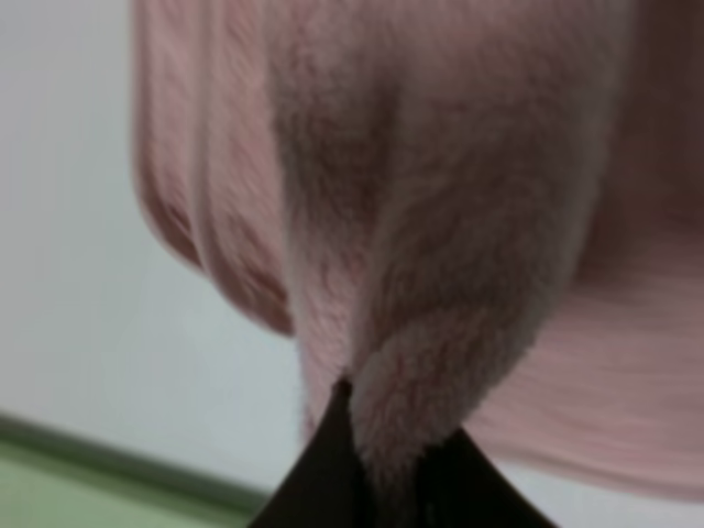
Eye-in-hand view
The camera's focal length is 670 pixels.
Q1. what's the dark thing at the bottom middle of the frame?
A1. It looks like the black fingers of the gripper.

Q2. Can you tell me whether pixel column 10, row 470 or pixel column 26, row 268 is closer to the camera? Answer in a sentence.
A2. Checking pixel column 10, row 470 against pixel column 26, row 268, the one with less depth is pixel column 26, row 268.

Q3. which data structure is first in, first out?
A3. a queue

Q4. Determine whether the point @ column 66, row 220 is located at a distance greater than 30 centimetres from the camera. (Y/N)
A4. N

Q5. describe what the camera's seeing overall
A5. A soft pink fabric item hangs in folds down to a dark gripper at the bottom edge, which seems to be pinching it. More of the pink fabric lies behind it on a pale, whitish surface. There's a green area in the lower left corner, and the whole shot is a bit blurry.

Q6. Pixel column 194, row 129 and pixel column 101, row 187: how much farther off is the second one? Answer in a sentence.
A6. Along the depth axis, pixel column 101, row 187 lies beyond pixel column 194, row 129 by 3.7 centimetres.

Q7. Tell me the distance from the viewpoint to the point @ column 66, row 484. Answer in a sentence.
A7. The image puts the point @ column 66, row 484 at a depth of 28.7 centimetres.

